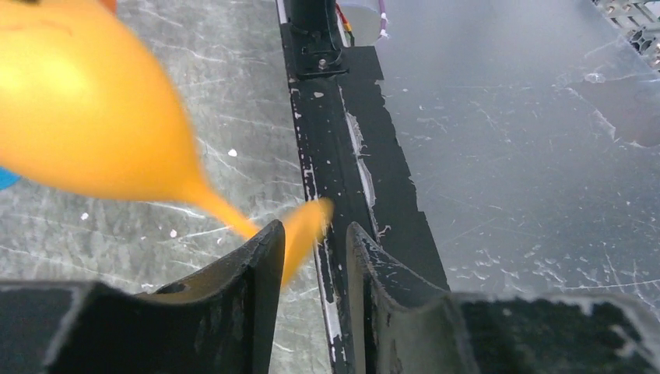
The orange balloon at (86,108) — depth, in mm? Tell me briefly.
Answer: The orange balloon at (86,108) is at a depth of 119 mm.
